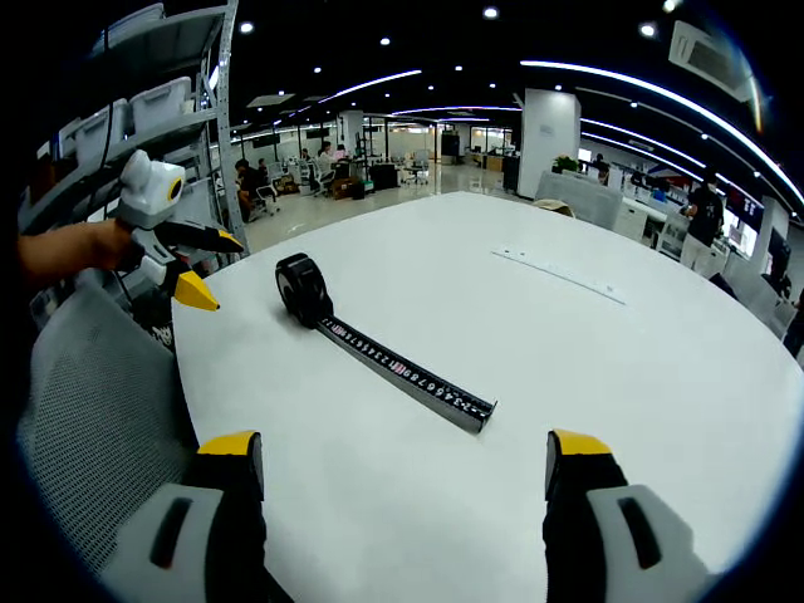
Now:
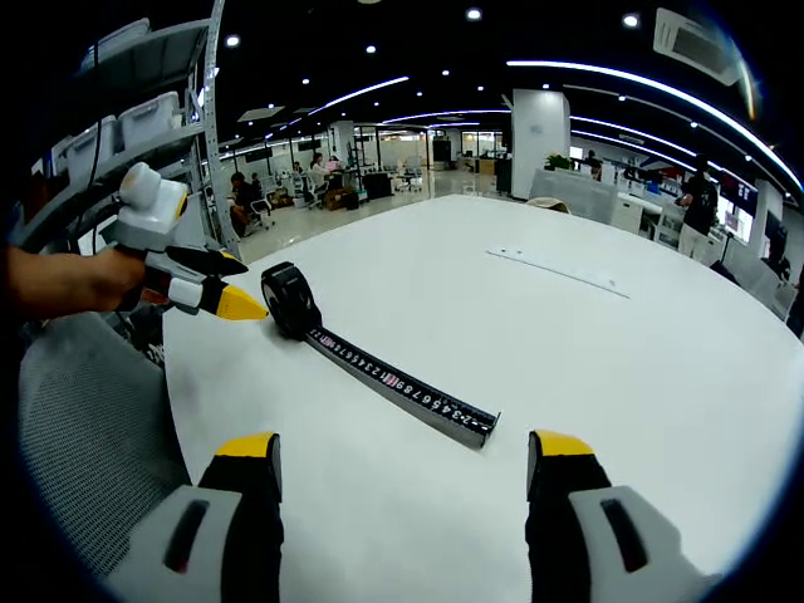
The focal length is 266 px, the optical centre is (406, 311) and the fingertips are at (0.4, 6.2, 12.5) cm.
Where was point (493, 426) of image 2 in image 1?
[490, 413]
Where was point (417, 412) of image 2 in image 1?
[422, 398]
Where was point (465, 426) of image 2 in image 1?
[465, 412]
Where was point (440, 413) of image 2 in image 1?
[443, 400]
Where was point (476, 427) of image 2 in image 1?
[475, 414]
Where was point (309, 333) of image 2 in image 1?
[321, 322]
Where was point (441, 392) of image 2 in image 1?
[444, 381]
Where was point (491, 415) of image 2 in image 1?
[489, 403]
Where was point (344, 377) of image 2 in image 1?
[354, 364]
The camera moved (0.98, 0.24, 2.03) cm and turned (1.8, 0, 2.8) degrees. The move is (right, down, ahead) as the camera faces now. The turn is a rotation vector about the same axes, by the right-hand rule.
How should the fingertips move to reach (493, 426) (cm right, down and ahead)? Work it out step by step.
Match in image 1: (490, 413)
Lens distortion: small
Corrected for the turn = (490, 413) rotated by (-1.8, 0, -2.8) degrees = (496, 418)
Parallax in y = 418 − 426 = -8 px, too small to triangulate
Depth by eye ≈ 18.7 cm
Right of the camera ≈ 6.7 cm
Down from the camera ≈ 9.0 cm
From the fingertips = (right, down, depth) − fingertips = (6.7, 9.0, 18.7) − (0.4, 6.2, 12.5) = (6.3, 2.8, 6.2) cm
Between the fingers? no
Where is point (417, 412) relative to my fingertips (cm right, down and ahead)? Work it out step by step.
Match in image 1: (422, 398)
Lens distortion: small
Corrected for the turn = (422, 398) rotated by (-1.8, 0, -2.8) degrees = (427, 406)
Parallax in x = 427 − 417 = 10 px
Pixels from centre = 427 − 406 = 21 px
Depth = (focal length × move right − pixels from centre × move ahead) / parallax = (266 × 0.98 − 21 × 2.03) / 10 = (260.68 − 42.63) / 10 = 218.05 / 10 = 21.8 cm
Right of the camera ≈ 0.9 cm
Down from the camera ≈ 8.7 cm
From the fingertips = (right, down, depth) − fingertips = (0.9, 8.7, 21.8) − (0.4, 6.2, 12.5) = (0.5, 2.5, 9.3) cm
Between the fingers? no
